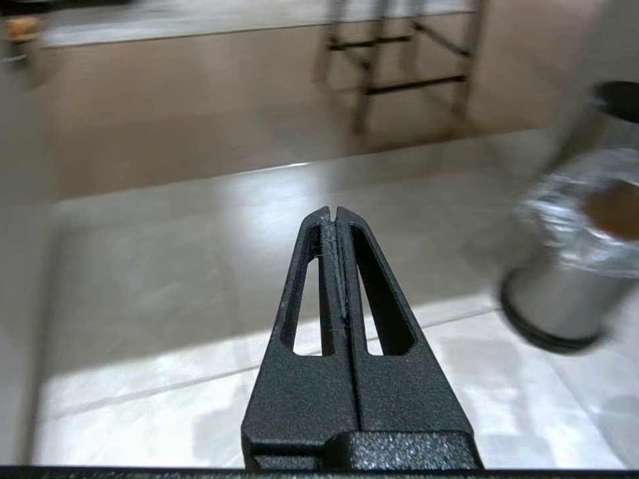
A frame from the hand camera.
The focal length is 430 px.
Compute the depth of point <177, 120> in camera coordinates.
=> Point <177, 120> sits about 150 centimeters away.
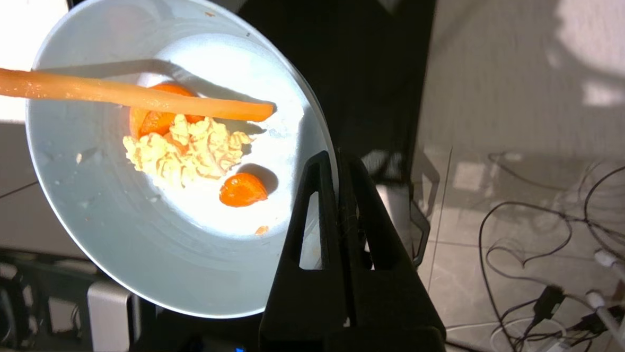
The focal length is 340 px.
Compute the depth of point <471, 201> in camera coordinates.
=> Point <471, 201> sits about 114 centimeters away.
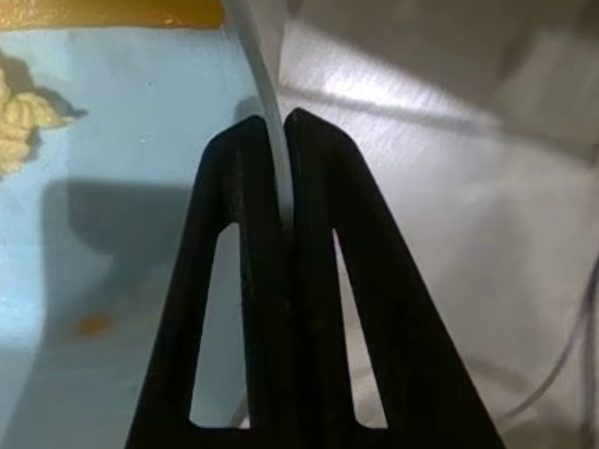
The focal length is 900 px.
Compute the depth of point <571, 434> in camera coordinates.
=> Point <571, 434> sits about 73 centimeters away.
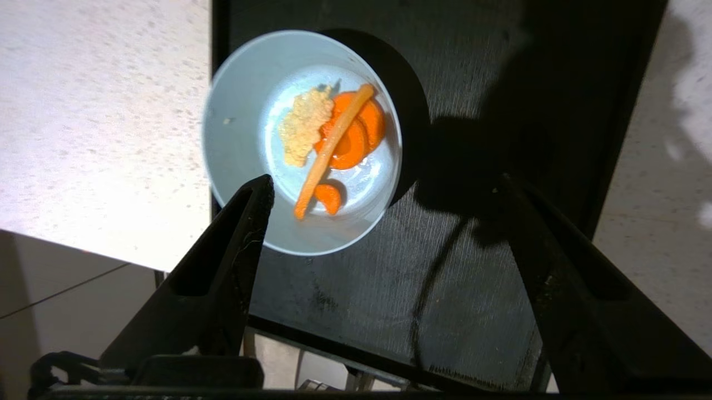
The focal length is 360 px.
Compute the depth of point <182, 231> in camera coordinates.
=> Point <182, 231> sits about 30 centimeters away.
